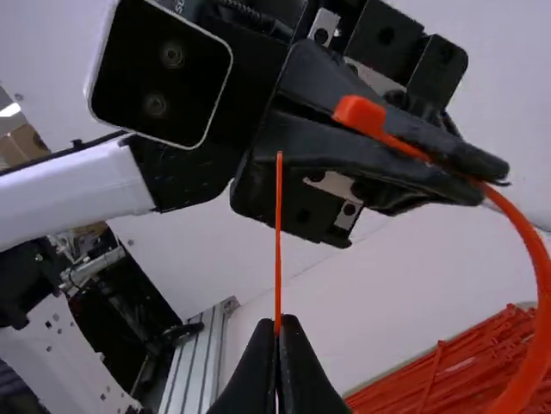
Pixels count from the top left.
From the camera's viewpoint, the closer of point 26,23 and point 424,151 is point 424,151.
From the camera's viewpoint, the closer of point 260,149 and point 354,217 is point 260,149.
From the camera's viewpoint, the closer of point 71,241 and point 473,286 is point 473,286.
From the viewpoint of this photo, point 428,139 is 74 mm away.
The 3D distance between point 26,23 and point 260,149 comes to 836 mm.
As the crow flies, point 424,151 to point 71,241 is 2831 mm.
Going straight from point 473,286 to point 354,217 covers 515 mm.
